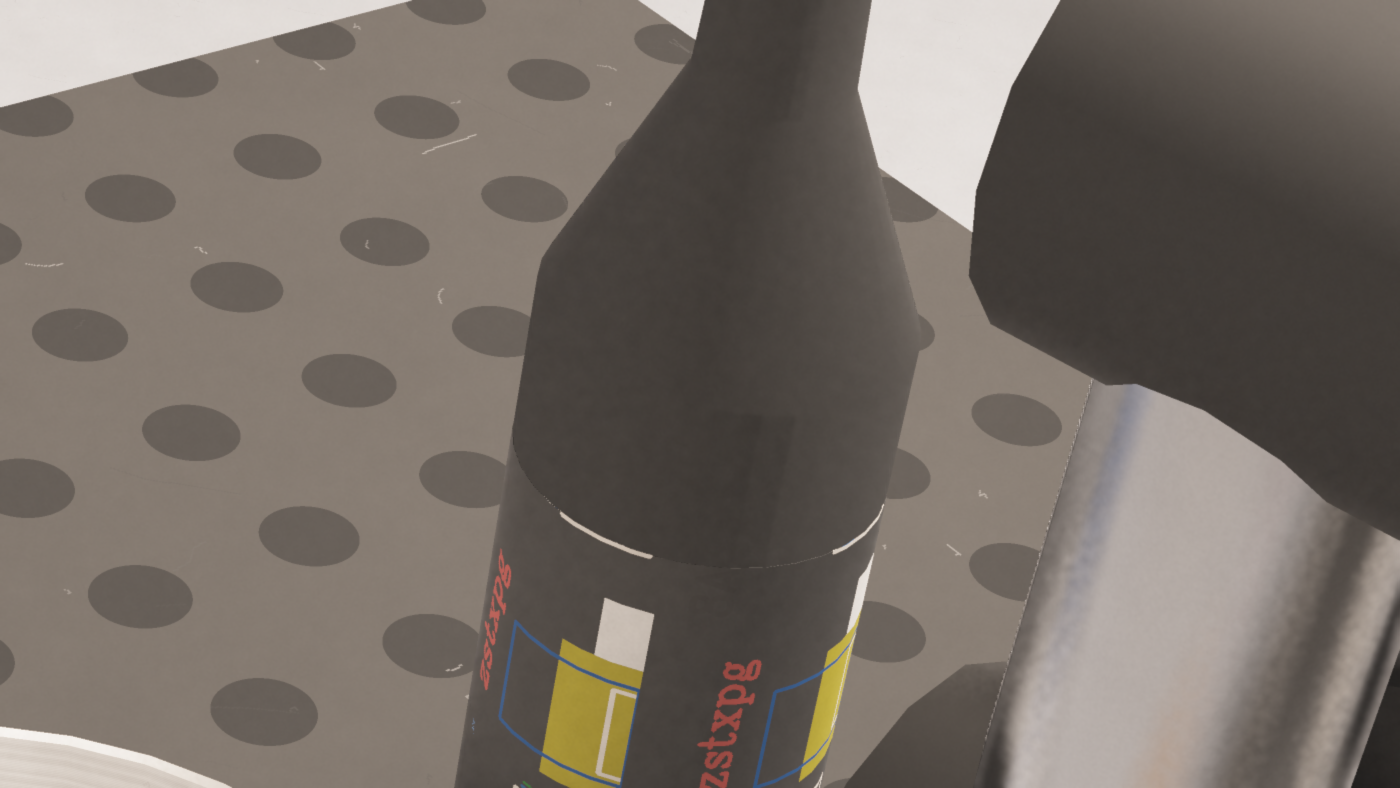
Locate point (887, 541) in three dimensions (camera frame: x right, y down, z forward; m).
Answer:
(0.049, 0.039, 1.047)

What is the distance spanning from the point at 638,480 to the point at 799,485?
31 mm

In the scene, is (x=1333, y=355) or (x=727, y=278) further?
(x=727, y=278)

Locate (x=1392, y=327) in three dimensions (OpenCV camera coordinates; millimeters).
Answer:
(90, -9, 519)

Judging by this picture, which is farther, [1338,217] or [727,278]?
[727,278]

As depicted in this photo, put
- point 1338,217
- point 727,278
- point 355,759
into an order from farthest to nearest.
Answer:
1. point 355,759
2. point 727,278
3. point 1338,217

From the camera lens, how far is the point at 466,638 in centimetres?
98.4

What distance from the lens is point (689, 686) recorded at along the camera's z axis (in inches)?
30.82

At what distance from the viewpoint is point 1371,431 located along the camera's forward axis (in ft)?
1.725

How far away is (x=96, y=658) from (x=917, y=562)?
220 millimetres

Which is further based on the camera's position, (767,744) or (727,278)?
(767,744)

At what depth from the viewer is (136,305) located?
108.3cm

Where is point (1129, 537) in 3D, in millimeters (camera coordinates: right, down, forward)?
(61, 20, 563)

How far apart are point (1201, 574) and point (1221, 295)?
0.047 metres

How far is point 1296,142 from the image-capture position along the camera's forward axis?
1.727 ft

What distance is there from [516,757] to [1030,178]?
0.295m

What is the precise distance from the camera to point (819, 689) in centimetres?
80.2

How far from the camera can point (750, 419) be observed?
748mm

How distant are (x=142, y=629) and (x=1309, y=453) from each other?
1.588 ft

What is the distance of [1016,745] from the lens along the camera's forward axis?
1.937 ft

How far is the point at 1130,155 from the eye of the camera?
1.757ft

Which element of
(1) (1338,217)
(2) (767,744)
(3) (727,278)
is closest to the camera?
(1) (1338,217)

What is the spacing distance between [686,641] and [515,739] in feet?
0.167
